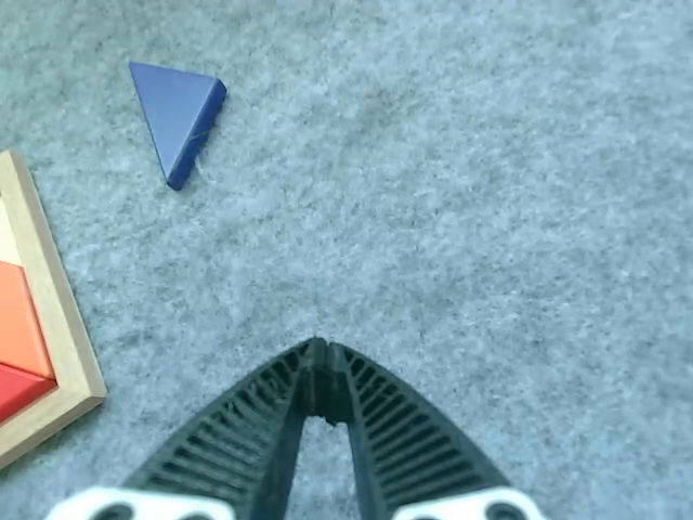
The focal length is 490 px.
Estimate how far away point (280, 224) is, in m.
0.17
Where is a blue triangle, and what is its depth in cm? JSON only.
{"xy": [181, 102], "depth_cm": 19.2}
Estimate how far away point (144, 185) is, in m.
0.20
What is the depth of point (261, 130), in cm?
19.0
